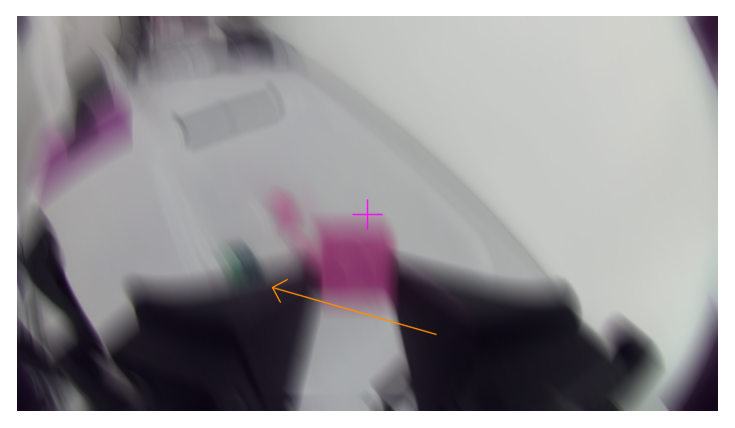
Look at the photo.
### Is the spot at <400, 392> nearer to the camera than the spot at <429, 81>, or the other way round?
the spot at <400, 392>

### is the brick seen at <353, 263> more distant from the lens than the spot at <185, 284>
nope

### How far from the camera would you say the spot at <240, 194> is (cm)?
31.7 cm

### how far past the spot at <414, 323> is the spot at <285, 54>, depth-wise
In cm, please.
66.7 cm

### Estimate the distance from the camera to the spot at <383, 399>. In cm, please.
10.1 cm

